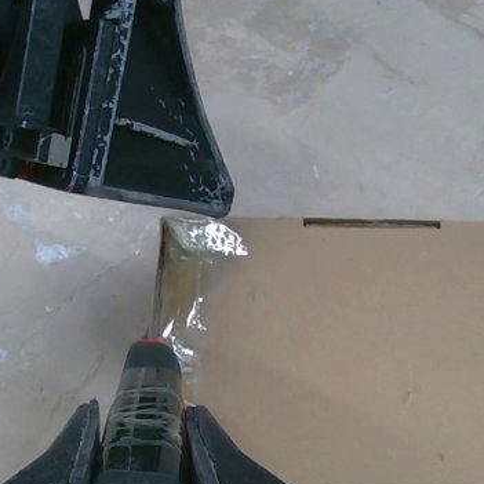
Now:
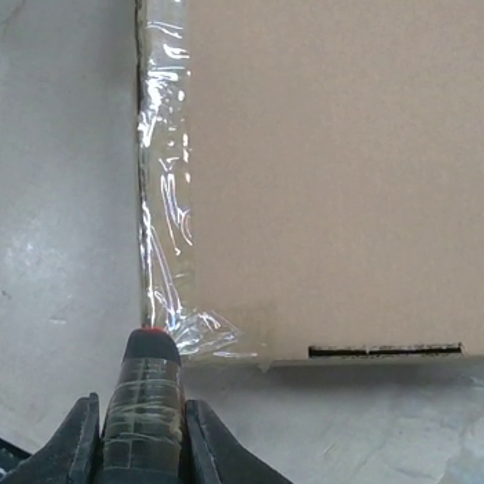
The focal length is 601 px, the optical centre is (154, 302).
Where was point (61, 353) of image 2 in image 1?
out of view
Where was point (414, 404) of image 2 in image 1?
out of view
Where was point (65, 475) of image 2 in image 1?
on the gripper
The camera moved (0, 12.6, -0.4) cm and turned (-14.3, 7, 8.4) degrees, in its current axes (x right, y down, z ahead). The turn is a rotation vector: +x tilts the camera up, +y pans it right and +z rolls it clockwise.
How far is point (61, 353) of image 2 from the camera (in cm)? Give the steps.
Match in image 1: out of view, so can't triangulate
Estimated depth ≈ 29.8 cm
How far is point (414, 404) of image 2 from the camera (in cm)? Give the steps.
Match in image 1: out of view, so can't triangulate
Estimated depth ≈ 29.1 cm
